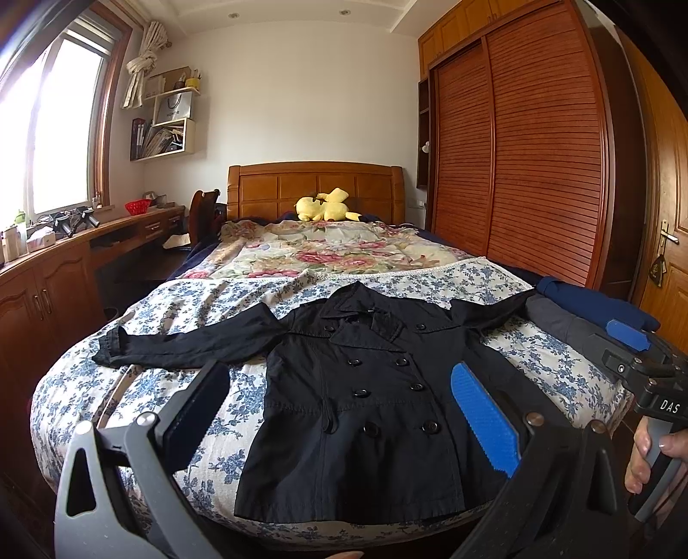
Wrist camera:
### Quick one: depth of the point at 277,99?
Roughly 1.76 meters.

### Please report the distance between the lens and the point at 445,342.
Roughly 0.55 meters.

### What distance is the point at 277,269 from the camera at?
Roughly 1.07 meters.

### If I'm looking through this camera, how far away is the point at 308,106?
Roughly 1.83 meters.

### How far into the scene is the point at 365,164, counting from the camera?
Roughly 2.05 meters.

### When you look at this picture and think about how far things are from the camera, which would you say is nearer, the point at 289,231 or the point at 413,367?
The point at 413,367.

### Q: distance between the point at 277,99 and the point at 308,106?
Roughly 0.28 meters.

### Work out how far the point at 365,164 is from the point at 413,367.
Roughly 1.97 meters.

